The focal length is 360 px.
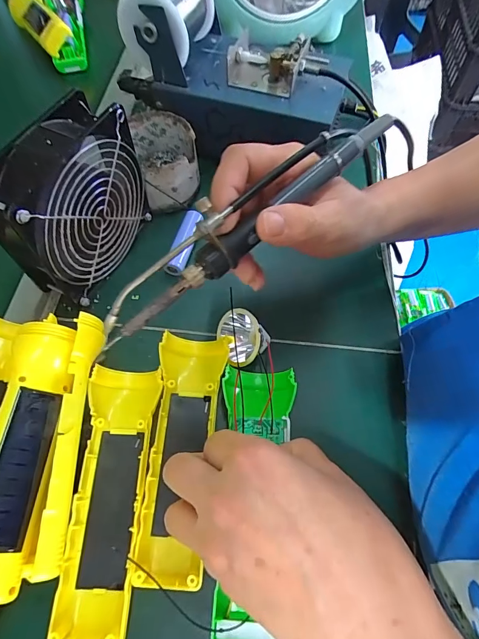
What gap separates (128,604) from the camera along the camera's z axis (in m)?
0.210

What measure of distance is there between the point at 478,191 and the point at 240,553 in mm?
300

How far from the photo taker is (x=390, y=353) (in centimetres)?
30.0

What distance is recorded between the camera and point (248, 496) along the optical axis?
0.522ft

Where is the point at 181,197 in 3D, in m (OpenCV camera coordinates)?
(-0.057, -0.120, 0.354)

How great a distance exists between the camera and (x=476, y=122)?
104.2cm

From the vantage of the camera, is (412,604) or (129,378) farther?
(129,378)

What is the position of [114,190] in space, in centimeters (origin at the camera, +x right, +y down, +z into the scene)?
(-9.8, -10.1, 28.3)

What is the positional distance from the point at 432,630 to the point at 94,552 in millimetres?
288

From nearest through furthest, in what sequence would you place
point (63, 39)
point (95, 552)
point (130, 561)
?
point (130, 561)
point (95, 552)
point (63, 39)

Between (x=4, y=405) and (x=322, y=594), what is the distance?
21.1 centimetres

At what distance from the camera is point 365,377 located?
29.1 centimetres

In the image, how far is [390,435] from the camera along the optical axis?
0.888 feet

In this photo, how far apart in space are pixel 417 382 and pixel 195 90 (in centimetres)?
32.0

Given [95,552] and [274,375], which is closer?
[274,375]

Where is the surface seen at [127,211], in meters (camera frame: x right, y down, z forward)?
(-0.097, -0.093, 0.311)

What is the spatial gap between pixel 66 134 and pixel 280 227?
161 millimetres

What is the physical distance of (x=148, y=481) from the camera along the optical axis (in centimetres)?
23.6

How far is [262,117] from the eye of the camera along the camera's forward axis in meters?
0.339

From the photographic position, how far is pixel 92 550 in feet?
1.040

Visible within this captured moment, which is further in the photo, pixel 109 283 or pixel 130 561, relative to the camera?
pixel 109 283

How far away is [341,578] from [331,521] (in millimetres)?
19

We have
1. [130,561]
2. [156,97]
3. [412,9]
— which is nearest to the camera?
[130,561]
